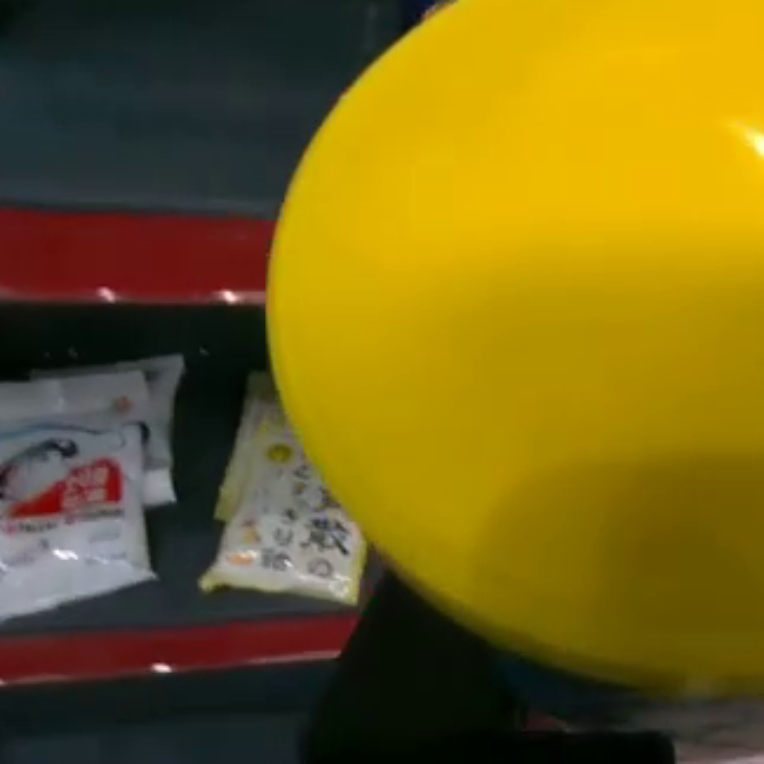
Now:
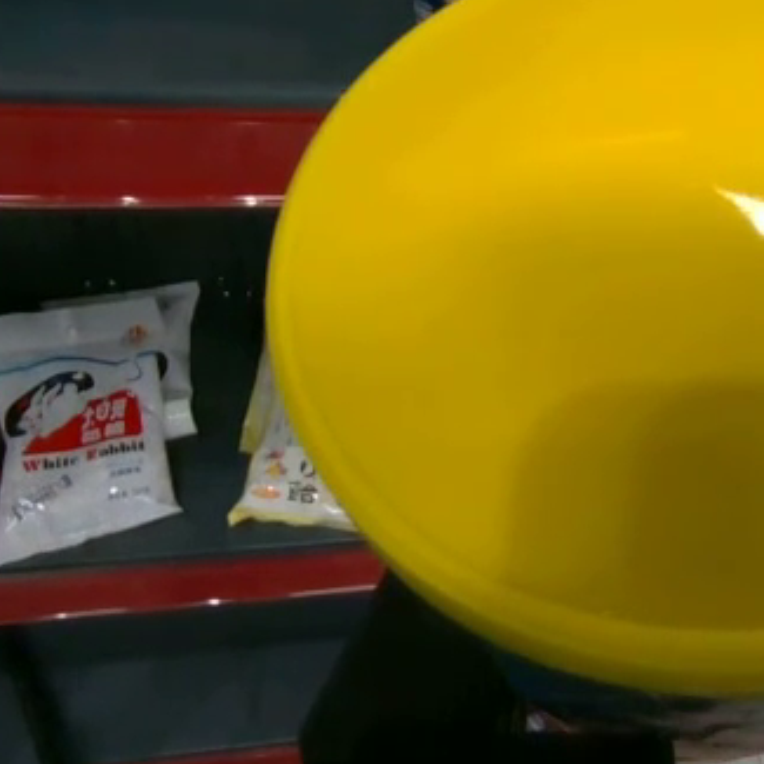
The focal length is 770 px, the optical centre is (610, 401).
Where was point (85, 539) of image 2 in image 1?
[59, 603]
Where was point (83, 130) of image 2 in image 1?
[111, 232]
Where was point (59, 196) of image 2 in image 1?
[85, 287]
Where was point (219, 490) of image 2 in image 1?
[193, 557]
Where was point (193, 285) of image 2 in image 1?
[178, 359]
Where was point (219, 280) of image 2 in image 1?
[203, 353]
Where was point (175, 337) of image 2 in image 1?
[159, 407]
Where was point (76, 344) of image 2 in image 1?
[63, 412]
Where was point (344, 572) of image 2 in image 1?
[310, 638]
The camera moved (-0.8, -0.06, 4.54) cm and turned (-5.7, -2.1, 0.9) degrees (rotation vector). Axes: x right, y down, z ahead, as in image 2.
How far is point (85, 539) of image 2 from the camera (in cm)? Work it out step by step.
Match in image 1: (59, 603)
Lens distortion: too large to triangulate
Depth ≈ 59.7 cm
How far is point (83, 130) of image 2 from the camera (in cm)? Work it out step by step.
Match in image 1: (111, 232)
Lens distortion: too large to triangulate
Depth ≈ 29.6 cm
